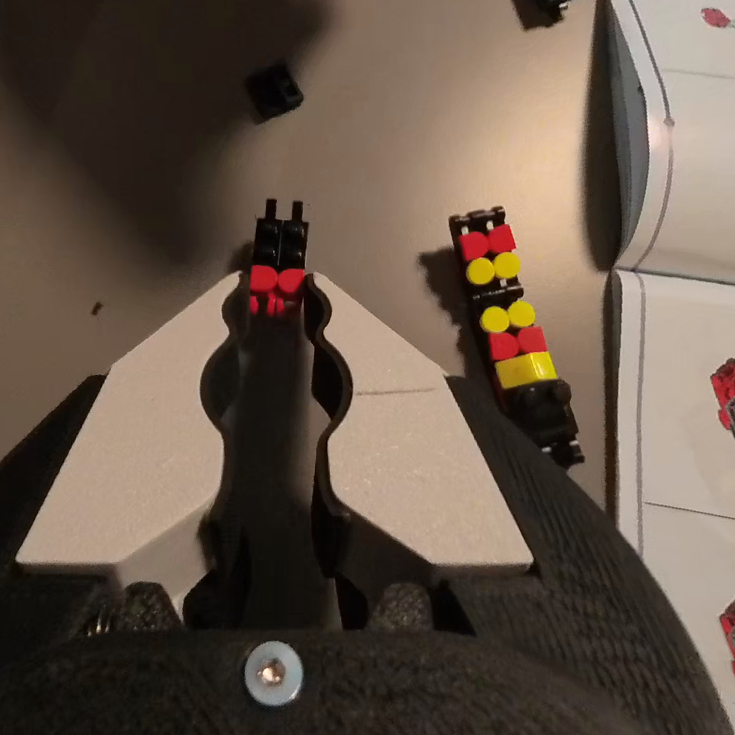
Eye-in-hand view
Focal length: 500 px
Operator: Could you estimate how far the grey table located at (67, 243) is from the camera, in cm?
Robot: It's about 15.0 centimetres away.
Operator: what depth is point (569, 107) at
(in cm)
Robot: Around 18.7 centimetres.
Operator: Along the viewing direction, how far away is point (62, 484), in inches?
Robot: Roughly 2.7 inches from the viewpoint.
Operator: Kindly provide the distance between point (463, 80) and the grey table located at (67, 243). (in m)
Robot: I get 0.151 metres.
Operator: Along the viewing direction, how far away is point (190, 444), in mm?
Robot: About 78 millimetres.
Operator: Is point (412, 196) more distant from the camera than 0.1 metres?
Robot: yes
